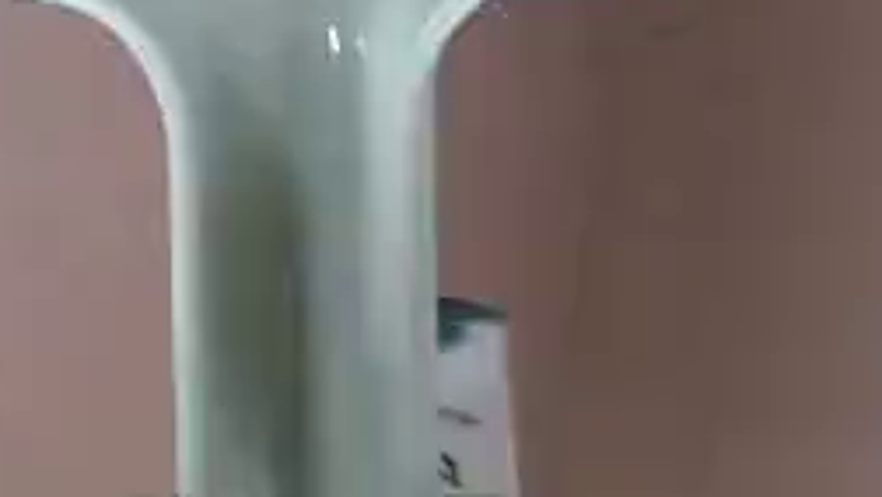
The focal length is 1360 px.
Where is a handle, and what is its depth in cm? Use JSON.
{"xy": [299, 89], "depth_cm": 15.0}
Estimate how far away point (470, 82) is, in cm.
36.2
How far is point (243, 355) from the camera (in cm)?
14.6
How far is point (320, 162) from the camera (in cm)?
14.9
